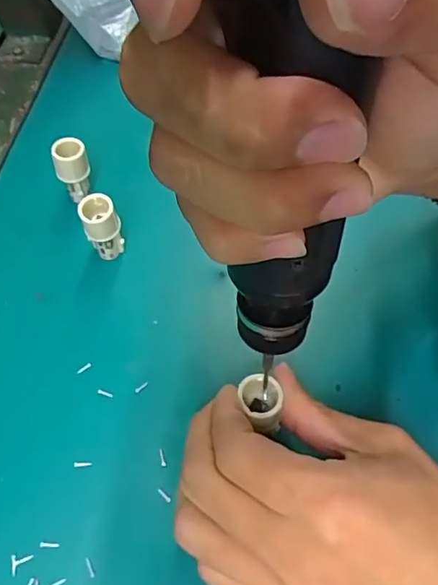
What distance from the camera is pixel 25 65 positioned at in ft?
1.330

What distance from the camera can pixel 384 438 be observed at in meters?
0.207

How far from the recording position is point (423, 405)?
26.2cm

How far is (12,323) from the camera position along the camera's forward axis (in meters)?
0.287

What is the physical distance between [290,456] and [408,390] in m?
0.103

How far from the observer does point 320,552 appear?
17.2 cm

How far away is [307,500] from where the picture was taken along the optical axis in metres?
0.173

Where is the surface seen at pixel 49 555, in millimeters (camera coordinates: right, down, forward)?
(-72, 111, 227)

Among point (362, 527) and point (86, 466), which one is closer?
point (362, 527)

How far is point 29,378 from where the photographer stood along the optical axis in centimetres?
27.0

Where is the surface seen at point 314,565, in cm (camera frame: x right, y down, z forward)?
(2.9, 8.5, 17.3)

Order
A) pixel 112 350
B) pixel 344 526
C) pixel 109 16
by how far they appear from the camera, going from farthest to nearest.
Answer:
pixel 109 16
pixel 112 350
pixel 344 526

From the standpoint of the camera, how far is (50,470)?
0.246 metres

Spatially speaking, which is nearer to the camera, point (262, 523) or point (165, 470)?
point (262, 523)

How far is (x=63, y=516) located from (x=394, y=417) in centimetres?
15.9

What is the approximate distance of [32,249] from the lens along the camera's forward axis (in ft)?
1.023

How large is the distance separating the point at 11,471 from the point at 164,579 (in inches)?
3.32

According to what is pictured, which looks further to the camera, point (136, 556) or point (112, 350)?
point (112, 350)

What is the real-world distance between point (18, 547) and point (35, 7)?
1.248ft

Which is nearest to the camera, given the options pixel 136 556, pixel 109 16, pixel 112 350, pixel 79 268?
pixel 136 556

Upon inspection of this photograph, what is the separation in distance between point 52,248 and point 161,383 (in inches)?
4.38

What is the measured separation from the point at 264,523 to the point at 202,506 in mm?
26

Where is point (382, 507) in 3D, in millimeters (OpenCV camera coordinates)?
(51, 68, 176)
